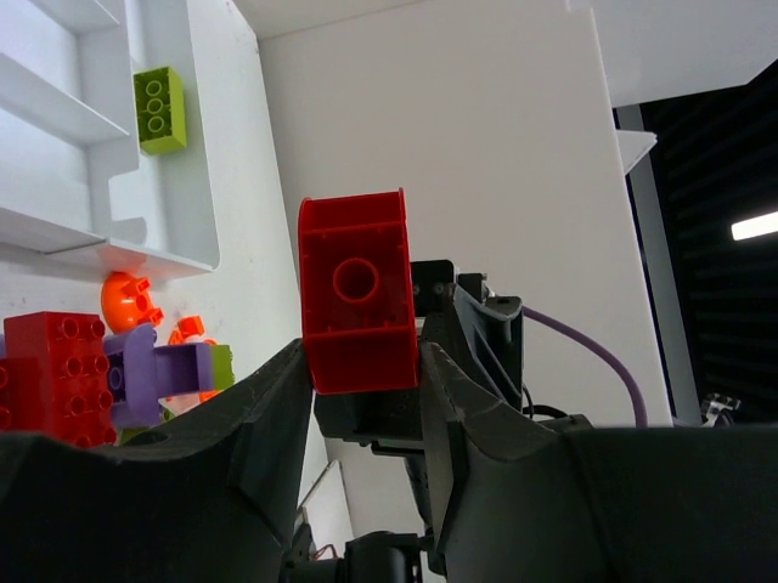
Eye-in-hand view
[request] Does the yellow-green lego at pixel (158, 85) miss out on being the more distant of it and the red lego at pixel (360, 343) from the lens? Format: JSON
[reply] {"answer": "no"}
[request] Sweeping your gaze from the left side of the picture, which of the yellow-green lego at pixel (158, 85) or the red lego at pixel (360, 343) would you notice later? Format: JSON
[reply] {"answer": "the red lego"}
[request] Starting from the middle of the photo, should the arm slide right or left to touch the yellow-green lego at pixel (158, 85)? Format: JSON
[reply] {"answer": "left"}
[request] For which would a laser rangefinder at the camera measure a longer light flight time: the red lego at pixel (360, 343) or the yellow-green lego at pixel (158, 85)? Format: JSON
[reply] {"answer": "the yellow-green lego"}
